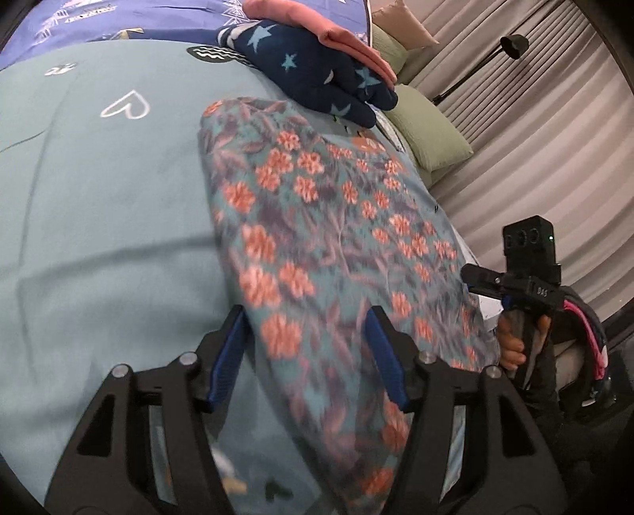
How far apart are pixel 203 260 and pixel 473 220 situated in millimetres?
1325

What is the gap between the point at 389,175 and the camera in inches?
9.59

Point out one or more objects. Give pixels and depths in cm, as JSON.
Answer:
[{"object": "bed", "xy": [99, 197], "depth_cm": 9.1}, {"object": "floral garment", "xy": [337, 237], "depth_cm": 15.1}]

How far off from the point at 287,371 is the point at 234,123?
14.6cm

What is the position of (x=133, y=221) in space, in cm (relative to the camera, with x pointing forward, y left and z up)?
(9.8, 8.5, 1.4)

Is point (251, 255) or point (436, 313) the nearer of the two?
point (251, 255)

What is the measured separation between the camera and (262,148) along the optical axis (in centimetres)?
14.3

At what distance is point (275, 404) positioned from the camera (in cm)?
9.2

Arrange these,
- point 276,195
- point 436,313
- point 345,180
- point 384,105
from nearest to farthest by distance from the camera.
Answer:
point 276,195
point 436,313
point 345,180
point 384,105

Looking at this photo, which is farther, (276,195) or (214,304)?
(276,195)

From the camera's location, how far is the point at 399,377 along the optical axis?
0.239 feet

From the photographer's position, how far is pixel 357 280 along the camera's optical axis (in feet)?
0.45

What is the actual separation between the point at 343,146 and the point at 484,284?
8.06 inches

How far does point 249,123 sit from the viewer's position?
14.4 centimetres

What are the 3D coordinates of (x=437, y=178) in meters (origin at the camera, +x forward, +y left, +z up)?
(1.081, -0.670, 0.369)

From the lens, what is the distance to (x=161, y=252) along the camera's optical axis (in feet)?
0.33

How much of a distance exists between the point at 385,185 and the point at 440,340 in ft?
0.48

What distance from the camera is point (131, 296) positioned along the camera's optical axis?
3.24 inches
